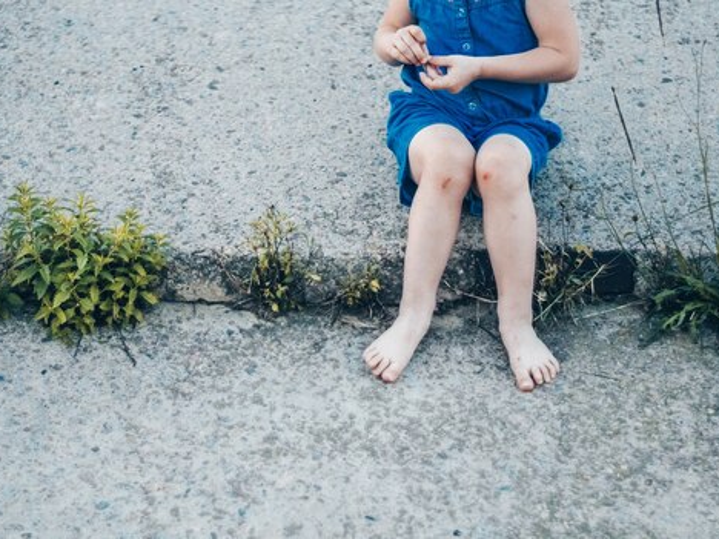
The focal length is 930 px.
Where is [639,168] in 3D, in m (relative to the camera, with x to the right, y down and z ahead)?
(0.84, -0.30, 2.85)

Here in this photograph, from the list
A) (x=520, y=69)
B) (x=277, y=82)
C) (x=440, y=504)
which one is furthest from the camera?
(x=277, y=82)

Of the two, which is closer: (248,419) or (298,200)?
(248,419)

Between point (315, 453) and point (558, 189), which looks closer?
point (315, 453)

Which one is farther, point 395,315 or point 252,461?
point 395,315

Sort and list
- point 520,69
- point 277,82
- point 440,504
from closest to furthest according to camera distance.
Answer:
point 440,504 < point 520,69 < point 277,82

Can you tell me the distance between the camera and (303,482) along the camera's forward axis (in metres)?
2.14

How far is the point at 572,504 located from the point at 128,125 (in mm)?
1757

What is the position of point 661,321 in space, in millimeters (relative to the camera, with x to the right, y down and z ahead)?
(810, 140, 2553)

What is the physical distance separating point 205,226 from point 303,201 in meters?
0.29

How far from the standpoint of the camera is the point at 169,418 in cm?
228

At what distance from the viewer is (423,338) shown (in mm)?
2536

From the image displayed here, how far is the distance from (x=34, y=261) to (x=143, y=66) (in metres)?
0.97

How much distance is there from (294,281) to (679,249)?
41.9 inches

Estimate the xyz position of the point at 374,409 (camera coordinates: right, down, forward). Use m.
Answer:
(0.04, 0.35, 2.33)

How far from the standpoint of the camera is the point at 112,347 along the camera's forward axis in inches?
96.7

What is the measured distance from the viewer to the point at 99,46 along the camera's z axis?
3.22 metres

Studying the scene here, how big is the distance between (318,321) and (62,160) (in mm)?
952

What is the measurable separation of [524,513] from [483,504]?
0.30 feet

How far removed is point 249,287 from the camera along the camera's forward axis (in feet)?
8.35

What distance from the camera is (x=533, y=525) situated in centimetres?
207

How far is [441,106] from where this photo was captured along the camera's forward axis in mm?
2623

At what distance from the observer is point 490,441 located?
7.39ft
